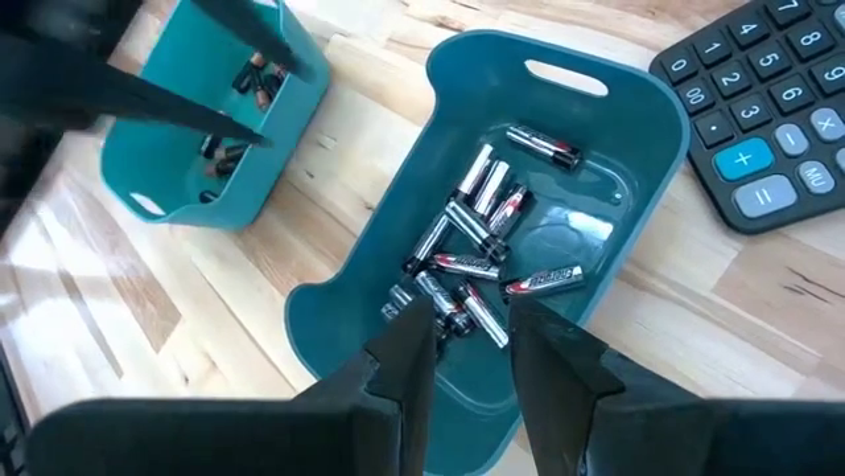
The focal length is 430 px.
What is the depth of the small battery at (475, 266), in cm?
28.7
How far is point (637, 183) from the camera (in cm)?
24.3
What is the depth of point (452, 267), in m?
0.277
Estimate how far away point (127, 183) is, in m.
0.375
